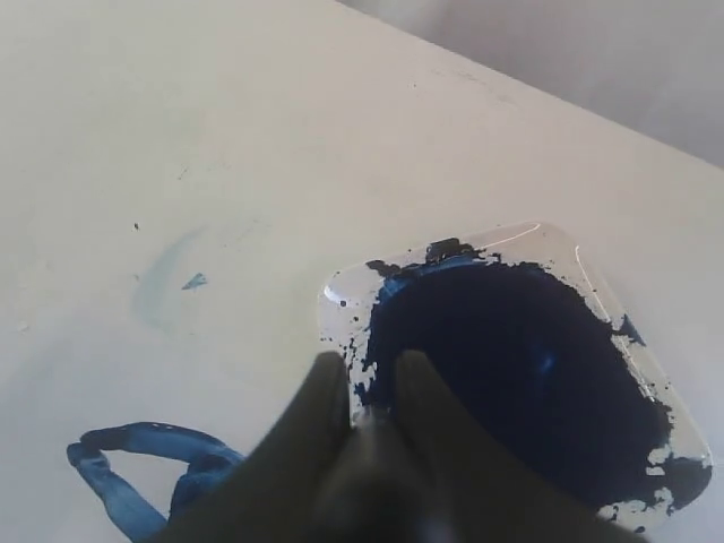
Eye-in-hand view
**Question:** Need to know if the spot at [54, 141] is further from the camera than the spot at [393, 48].
**Answer:** No

**Question:** Estimate the distance between the camera and the spot at [480, 523]. Report lengths in cm.
**Answer:** I'd estimate 6.1 cm.

**Question:** Which is farther away in this picture, the spot at [356, 215] or the spot at [155, 506]?
**Answer:** The spot at [356, 215] is more distant.

**Question:** distance camera the spot at [39, 40]
Report lengths in cm.
**Answer:** The spot at [39, 40] sits about 61.3 cm away.

**Question:** Tell me the distance between the spot at [155, 506] and the spot at [393, 177]. Report lengths in cm.
**Answer:** About 33.4 cm, straight-line.

**Question:** What's the depth to the spot at [393, 177], in cm?
**Answer:** It's roughly 53.6 cm from the lens.

**Question:** dist the spot at [39, 40] to the spot at [356, 215], in cm?
**Answer:** Around 41.3 cm.

